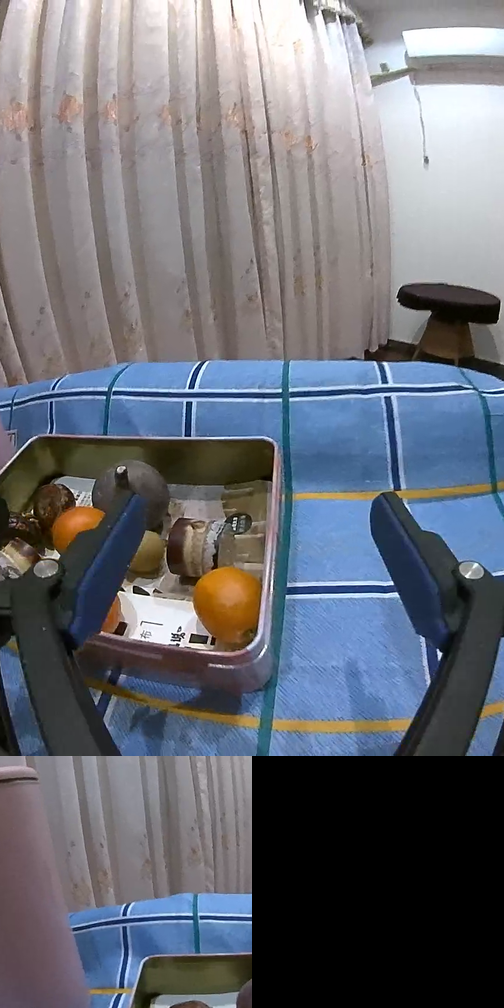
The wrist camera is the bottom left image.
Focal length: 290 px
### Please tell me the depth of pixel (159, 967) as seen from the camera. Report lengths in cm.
22.9 centimeters

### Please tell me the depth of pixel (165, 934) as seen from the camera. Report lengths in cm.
28.0 centimeters

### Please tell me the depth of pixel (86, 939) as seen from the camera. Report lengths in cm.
31.5 centimeters

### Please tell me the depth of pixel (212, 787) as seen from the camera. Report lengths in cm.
139.7 centimeters

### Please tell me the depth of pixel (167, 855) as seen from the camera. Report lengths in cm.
128.3 centimeters

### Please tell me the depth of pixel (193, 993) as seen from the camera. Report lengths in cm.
23.4 centimeters

